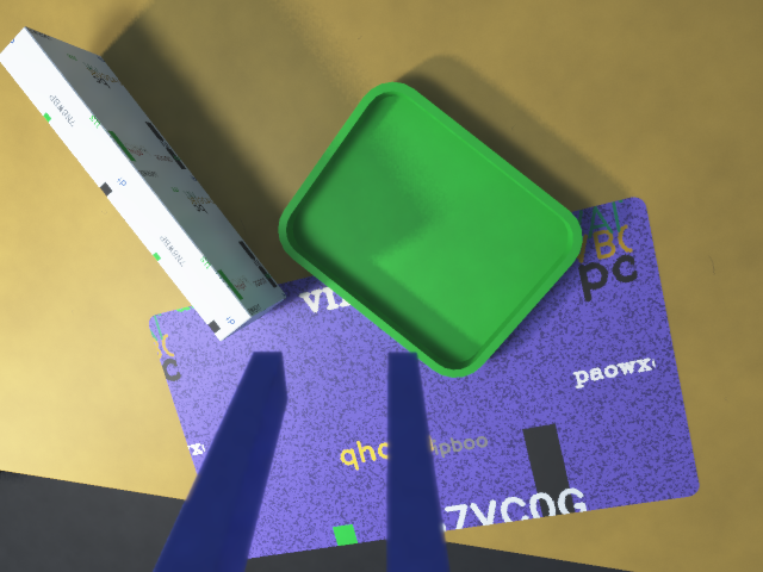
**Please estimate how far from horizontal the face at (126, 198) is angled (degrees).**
0

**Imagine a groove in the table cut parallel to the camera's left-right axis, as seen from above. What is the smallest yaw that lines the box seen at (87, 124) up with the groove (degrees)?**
52

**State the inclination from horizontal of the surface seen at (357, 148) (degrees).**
0

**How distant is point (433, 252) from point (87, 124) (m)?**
0.26

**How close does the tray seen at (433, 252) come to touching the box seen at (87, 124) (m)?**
0.03

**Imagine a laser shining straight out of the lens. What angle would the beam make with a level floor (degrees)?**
77

